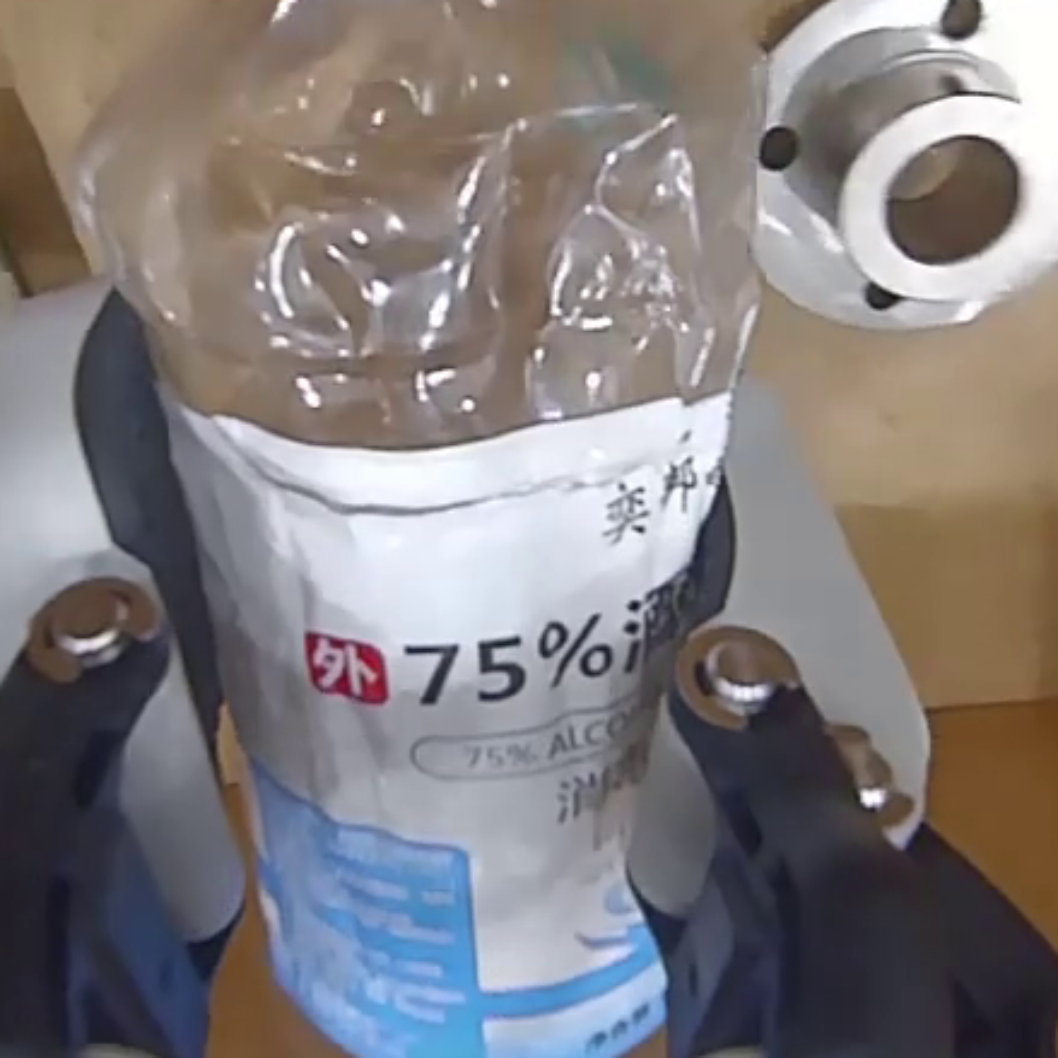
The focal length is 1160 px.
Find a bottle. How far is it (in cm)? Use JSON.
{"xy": [418, 206], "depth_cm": 8.3}
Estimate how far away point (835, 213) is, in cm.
16.4
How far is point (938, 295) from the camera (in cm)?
16.3
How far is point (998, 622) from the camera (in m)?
0.217
